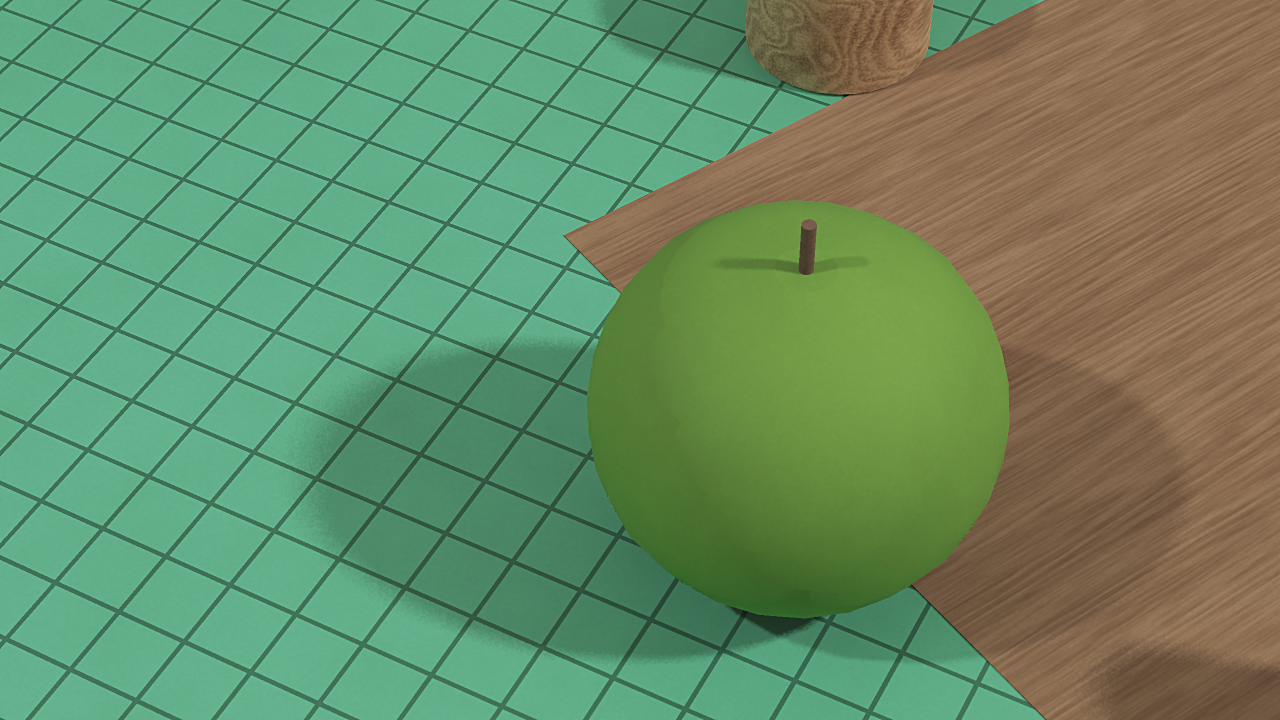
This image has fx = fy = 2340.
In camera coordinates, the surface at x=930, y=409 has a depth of 37.6 cm.
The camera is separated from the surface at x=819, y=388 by 37.1 cm.
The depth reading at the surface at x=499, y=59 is 52.4 cm.
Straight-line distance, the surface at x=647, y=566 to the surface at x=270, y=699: 7.2 cm.
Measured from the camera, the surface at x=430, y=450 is 44.5 cm away.
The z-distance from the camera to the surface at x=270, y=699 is 40.6 cm.
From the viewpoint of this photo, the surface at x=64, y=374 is 45.9 cm away.
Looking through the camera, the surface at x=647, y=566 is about 42.6 cm away.
